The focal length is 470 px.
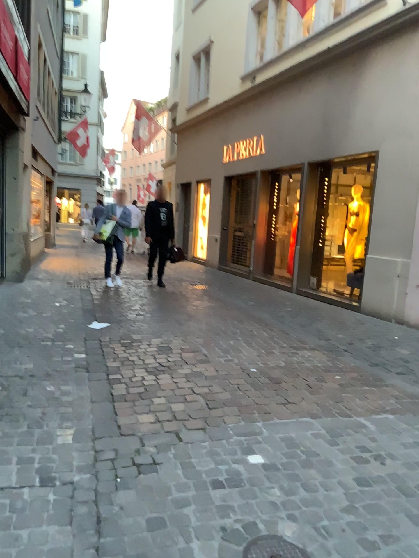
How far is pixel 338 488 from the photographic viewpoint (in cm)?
222

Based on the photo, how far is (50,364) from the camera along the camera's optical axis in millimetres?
3861

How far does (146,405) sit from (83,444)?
0.64 m

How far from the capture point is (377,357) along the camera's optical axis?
4.56 meters

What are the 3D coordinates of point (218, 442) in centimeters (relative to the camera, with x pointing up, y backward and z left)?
(-96, -262, -5)

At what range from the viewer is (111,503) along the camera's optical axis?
204cm

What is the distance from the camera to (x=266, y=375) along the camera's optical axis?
12.6 feet

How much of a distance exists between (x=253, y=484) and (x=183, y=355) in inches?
83.3

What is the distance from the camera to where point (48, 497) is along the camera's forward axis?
2045 mm

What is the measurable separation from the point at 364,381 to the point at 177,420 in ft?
5.76

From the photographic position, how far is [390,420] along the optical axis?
121 inches

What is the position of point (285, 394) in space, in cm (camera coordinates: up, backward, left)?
(-89, -341, -57)

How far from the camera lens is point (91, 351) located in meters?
4.32

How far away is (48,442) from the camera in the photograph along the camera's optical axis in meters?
2.51

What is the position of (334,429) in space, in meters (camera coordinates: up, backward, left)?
(-0.97, -2.88, -0.78)

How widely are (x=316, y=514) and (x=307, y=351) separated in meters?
2.69

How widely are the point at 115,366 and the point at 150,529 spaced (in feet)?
6.96
